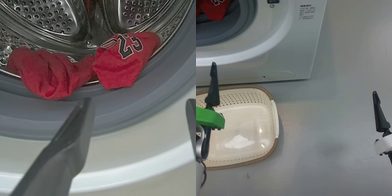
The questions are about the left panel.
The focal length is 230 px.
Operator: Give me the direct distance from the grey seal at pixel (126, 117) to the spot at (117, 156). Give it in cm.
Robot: 5.9 centimeters
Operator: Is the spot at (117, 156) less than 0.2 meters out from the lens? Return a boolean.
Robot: false
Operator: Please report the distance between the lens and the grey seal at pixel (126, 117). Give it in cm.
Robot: Depth: 25.3 centimeters.
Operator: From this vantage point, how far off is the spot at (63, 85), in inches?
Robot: Around 10.9 inches.
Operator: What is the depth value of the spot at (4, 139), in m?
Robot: It's roughly 0.281 meters from the lens.
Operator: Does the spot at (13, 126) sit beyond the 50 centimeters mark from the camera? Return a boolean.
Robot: false
